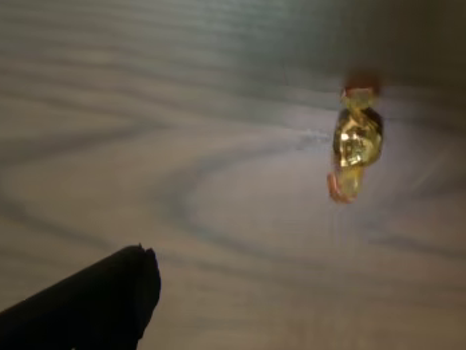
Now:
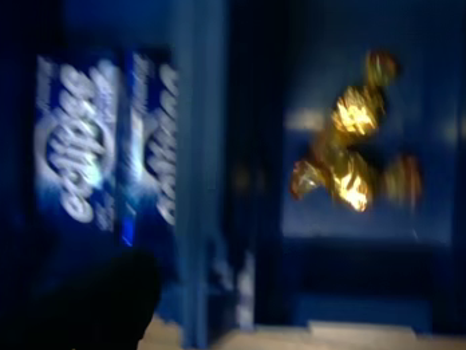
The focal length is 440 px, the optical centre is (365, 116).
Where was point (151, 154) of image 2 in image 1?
out of view
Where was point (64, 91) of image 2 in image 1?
out of view
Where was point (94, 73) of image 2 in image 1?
out of view
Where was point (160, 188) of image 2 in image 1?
out of view
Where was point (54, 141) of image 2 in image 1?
out of view
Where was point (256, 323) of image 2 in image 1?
out of view
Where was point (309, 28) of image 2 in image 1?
out of view
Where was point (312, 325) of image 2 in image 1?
out of view
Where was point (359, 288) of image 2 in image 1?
out of view
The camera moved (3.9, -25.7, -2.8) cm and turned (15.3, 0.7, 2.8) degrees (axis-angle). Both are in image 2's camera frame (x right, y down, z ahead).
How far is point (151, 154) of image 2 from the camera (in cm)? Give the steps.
In image 1: out of view, so can't triangulate
Depth by eye ≈ 16.8 cm
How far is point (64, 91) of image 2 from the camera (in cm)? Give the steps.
In image 1: out of view, so can't triangulate
Depth by eye ≈ 17.5 cm
